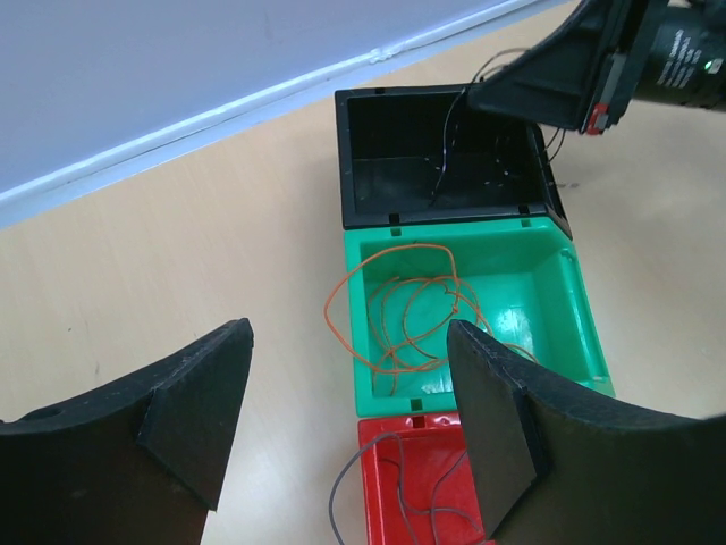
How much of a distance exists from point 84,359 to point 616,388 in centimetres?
40.6

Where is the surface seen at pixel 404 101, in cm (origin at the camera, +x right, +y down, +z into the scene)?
(2.9, -13.5, 33.7)

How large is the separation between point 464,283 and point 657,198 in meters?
0.203

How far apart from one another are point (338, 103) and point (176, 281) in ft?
0.624

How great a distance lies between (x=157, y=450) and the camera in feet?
0.280

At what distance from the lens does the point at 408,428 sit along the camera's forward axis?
0.816ft

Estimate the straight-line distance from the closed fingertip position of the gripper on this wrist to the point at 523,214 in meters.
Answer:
0.198

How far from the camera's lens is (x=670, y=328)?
35.3cm

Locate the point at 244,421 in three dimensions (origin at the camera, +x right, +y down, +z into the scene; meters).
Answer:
(-0.088, 0.104, 0.321)

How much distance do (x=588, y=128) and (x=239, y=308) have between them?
284 mm

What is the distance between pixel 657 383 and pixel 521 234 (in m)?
0.167

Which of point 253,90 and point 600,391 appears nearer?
point 600,391

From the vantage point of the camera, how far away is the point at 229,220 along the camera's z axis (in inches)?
14.94

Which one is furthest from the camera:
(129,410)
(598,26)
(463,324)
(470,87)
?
(470,87)

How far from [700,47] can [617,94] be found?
0.047m

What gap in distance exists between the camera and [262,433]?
1.045ft

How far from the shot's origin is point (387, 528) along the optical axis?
29.2 cm

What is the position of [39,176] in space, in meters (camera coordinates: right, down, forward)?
(-0.292, -0.091, 0.391)

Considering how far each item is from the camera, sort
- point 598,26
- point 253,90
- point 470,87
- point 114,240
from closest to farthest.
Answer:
point 598,26, point 470,87, point 114,240, point 253,90

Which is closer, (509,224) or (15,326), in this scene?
(509,224)

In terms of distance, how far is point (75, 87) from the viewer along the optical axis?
344mm

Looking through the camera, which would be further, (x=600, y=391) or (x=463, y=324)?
(x=600, y=391)

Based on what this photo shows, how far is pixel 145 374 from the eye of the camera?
97 millimetres

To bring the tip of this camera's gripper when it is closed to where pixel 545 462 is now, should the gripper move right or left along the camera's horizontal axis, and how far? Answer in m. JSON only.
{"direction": "right", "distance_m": 0.036}

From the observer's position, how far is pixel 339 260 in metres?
0.368

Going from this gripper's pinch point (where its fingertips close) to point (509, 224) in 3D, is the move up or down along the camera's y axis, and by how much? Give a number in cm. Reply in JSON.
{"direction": "up", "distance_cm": 5.3}

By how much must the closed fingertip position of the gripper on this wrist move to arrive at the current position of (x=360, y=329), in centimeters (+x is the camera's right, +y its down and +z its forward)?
(0.2, 1.5, 12.0)
